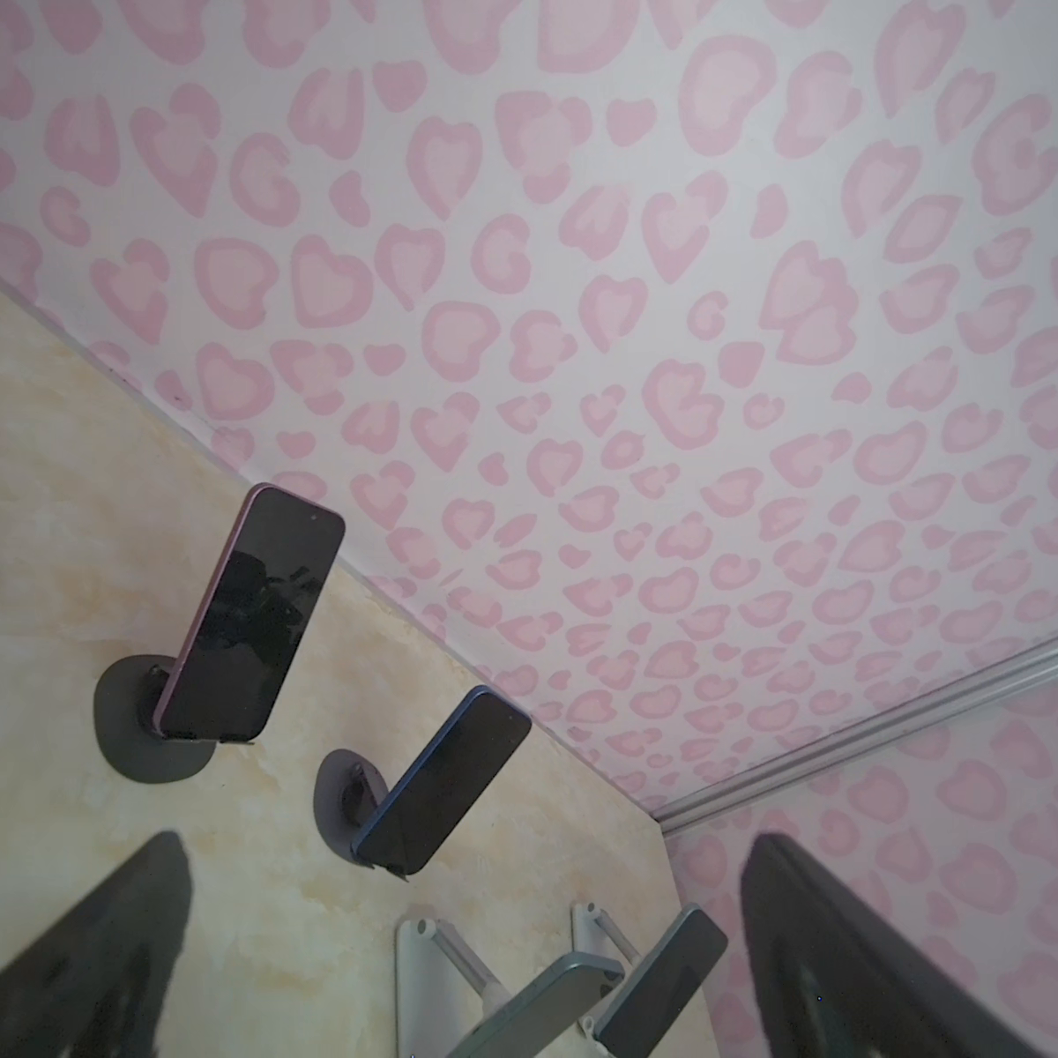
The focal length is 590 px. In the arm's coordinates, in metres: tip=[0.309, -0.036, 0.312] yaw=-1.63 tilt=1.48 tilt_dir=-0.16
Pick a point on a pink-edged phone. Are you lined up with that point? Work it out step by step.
Pink-edged phone: pixel (249, 614)
Where the gripper would land if it went straight down: left of the image
Error right in the image ~ 0.029 m
Error up in the image ~ 0.217 m
Image right, in the arm's axes = (cos(yaw), sin(yaw)) = (cos(-1.63), sin(-1.63)) = (-0.059, -0.998)
Image up, in the arm's axes = (-sin(yaw), cos(yaw)) = (0.998, -0.059)
Move = error right * image right + error up * image up = 0.029 * (-0.059, -0.998) + 0.217 * (0.998, -0.059) = (0.215, -0.042) m
Goal = tip + move = (0.309, -0.036) + (0.215, -0.042) = (0.524, -0.078) m
Distance to move = sqrt(0.215**2 + (-0.042)**2) = 0.219 m
Lined up (within 0.02 m)? 0.219 >= 0.02, so no
